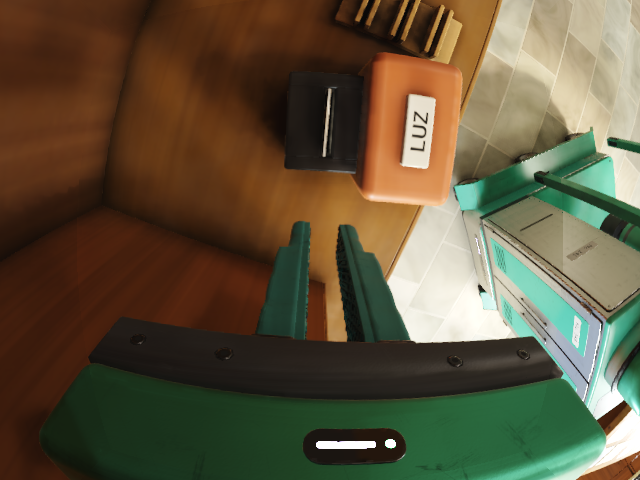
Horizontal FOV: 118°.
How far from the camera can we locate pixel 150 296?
21.6 centimetres

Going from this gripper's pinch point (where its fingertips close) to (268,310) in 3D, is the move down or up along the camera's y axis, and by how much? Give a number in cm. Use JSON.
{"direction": "down", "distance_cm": 2.5}

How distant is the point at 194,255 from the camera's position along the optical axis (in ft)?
0.97

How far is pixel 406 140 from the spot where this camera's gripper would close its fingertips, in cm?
8.8

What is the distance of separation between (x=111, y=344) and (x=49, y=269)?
0.669ft

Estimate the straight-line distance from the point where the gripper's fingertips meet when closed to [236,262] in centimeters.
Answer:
14.3

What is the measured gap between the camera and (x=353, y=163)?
24.0cm

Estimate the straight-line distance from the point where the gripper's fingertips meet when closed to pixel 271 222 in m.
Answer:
0.13

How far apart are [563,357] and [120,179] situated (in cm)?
88.4

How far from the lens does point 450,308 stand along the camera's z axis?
1.22 m

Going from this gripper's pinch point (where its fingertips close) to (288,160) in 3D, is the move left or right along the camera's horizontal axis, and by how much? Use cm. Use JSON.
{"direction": "left", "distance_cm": 2.7}

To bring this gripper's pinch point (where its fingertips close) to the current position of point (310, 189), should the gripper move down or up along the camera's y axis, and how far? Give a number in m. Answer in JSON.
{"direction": "up", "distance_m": 0.050}

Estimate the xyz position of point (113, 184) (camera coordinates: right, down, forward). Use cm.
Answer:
(-24.0, -6.4, 30.1)

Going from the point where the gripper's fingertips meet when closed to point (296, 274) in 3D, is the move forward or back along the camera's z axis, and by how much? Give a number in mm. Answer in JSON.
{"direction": "back", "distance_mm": 76}

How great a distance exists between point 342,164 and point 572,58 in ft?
4.48

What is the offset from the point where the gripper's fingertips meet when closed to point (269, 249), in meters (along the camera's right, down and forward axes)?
(-0.057, 0.011, 0.124)

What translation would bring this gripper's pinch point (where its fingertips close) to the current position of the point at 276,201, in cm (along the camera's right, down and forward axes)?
(-4.7, -3.9, 10.4)

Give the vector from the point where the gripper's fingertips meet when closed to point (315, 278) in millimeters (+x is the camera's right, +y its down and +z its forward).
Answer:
(-7, 44, 137)

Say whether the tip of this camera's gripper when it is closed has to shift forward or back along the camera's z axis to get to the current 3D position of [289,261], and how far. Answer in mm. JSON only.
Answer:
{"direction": "back", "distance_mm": 65}

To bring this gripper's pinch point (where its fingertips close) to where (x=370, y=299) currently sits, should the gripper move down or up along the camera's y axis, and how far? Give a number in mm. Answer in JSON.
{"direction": "down", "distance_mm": 23}
